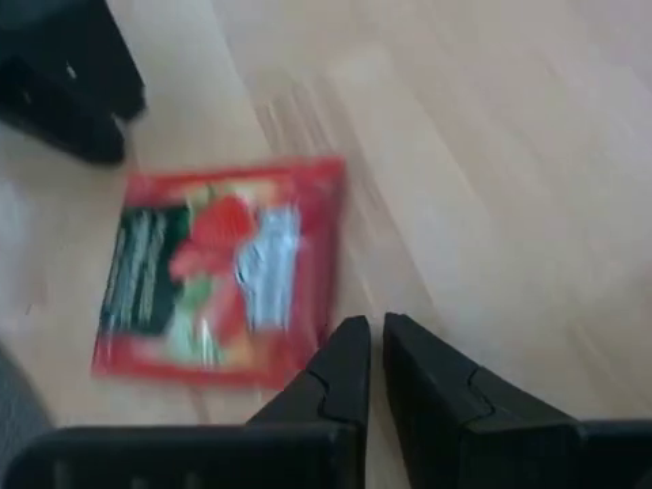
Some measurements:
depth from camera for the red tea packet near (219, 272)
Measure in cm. about 11.3 cm
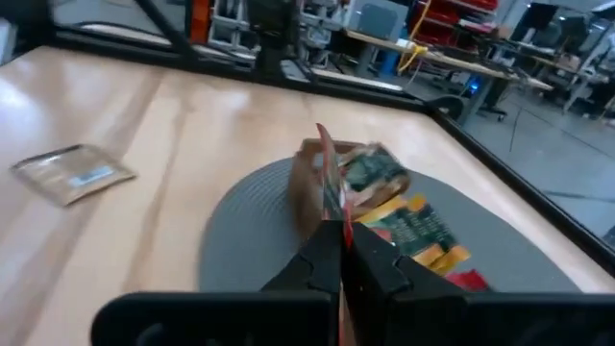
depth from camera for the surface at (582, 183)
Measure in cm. about 279.8 cm
